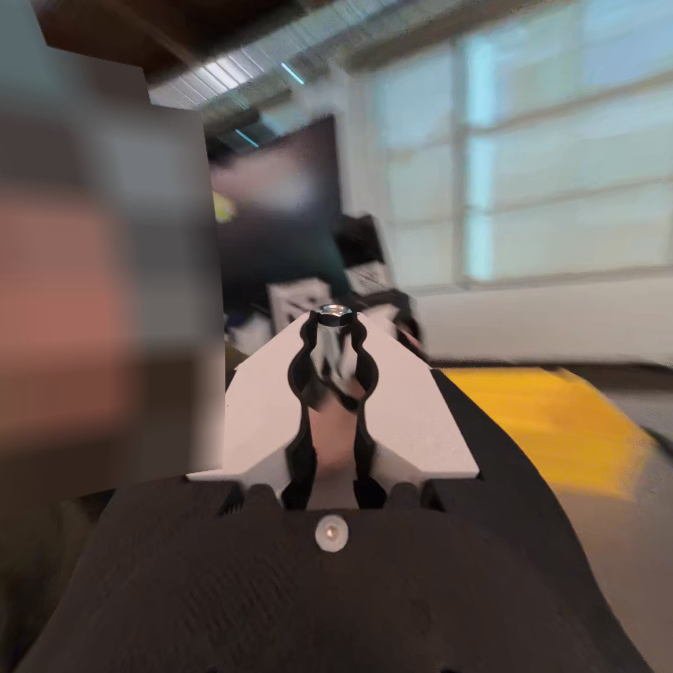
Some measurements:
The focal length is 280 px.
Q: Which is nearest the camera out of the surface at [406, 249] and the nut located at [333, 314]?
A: nut located at [333, 314]
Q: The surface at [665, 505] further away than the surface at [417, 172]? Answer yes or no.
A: no
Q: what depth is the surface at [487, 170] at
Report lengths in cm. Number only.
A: 248
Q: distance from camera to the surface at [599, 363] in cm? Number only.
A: 244
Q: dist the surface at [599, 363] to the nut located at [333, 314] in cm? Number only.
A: 325
